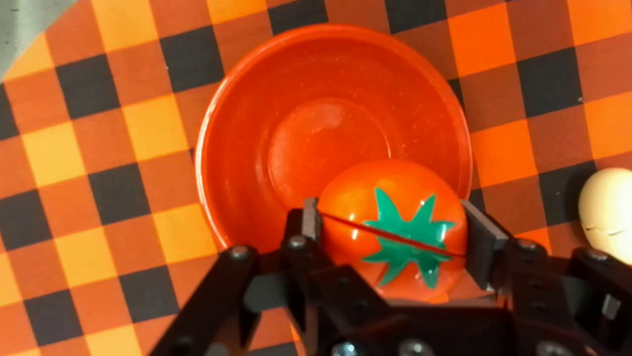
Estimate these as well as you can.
- What's the distance from my viewpoint to the point at (89,246)? (in centimetres)
- Roughly 28.9 centimetres
- Point to a wide red bowl, then give the depth in centimetres.
- (306,143), 26.5 centimetres
- Locate the tomato plush toy with one point.
- (375,197)
